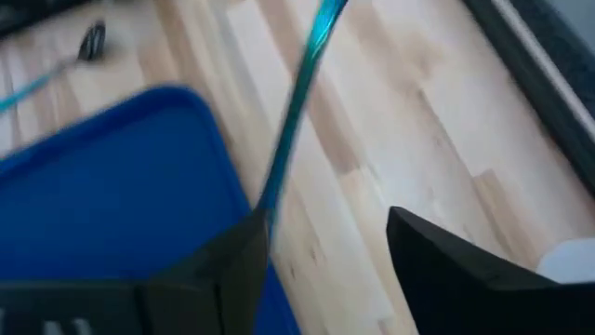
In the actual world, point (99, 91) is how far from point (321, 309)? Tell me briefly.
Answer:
Best guess: 0.393 m.
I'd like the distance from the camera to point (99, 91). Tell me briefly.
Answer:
0.403 m from the camera.
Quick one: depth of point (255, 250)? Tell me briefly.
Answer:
I'd say 0.086 m.
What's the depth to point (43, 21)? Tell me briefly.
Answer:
0.443 m or so.
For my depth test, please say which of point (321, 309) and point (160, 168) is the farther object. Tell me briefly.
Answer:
Point (160, 168) is deeper.
